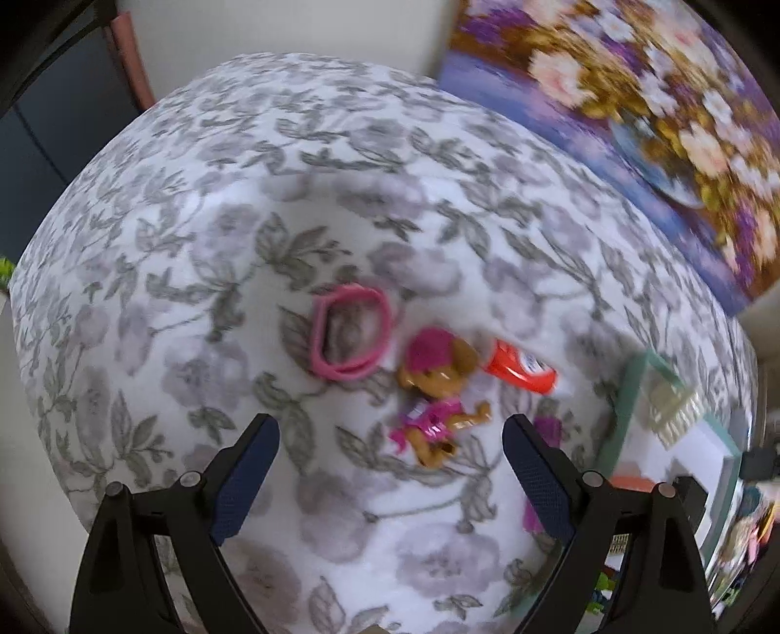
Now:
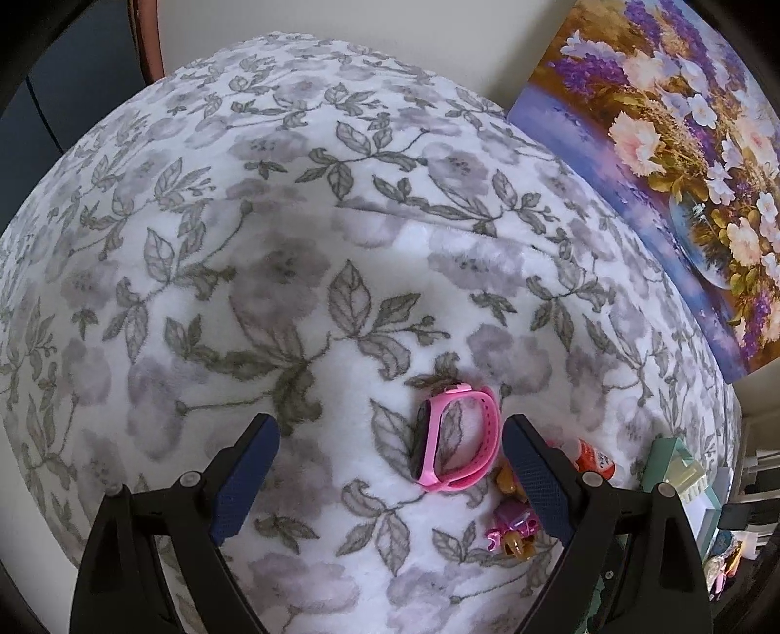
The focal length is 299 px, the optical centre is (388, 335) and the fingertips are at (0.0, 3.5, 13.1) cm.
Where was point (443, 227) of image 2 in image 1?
[348, 175]
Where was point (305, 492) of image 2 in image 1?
[226, 385]
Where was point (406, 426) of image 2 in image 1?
[307, 325]
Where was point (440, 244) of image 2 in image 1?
[346, 187]
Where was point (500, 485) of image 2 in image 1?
[400, 381]
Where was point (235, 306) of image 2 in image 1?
[193, 256]
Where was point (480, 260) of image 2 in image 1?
[384, 194]
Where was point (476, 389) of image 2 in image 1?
[366, 288]
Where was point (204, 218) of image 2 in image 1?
[176, 204]
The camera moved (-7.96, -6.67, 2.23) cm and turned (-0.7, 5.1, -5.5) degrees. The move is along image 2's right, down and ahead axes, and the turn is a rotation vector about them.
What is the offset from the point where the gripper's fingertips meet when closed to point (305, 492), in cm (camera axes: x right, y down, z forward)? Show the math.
Same point in image 1: (226, 385)
Lens distortion: too large to triangulate
Depth by eye ≈ 14.5 cm
Right of the camera ≈ -4.6 cm
Down from the camera ≈ 8.7 cm
From the fingertips = (right, down, depth) - fingertips = (-4.6, 8.7, 14.5) - (0.0, 3.5, 13.1) = (-4.6, 5.2, 1.4) cm
Between the fingers? no
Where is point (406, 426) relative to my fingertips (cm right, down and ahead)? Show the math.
Same point in image 1: (307, 325)
Lens distortion: small
With the camera's turn undone = (307, 325) rotated by (0.7, -5.1, 5.5) degrees = (279, 312)
Disparity in x = 279 - 406 = -127 px
Pixels from centre = 279 - 388 = -109 px
Depth = (focal length × move right - pixels from centre × move ahead) / disparity = (299 × (-7.96) - (-109) × 2.23) / (-127) = (-2380.04 - (-243.07)) / (-127) = -2136.97 / (-127) = 16.8 cm
Right of the camera ≈ 1.0 cm
Down from the camera ≈ 5.3 cm
From the fingertips = (right, down, depth) - fingertips = (1.0, 5.3, 16.8) - (0.0, 3.5, 13.1) = (1.0, 1.8, 3.7) cm
Between the fingers? no
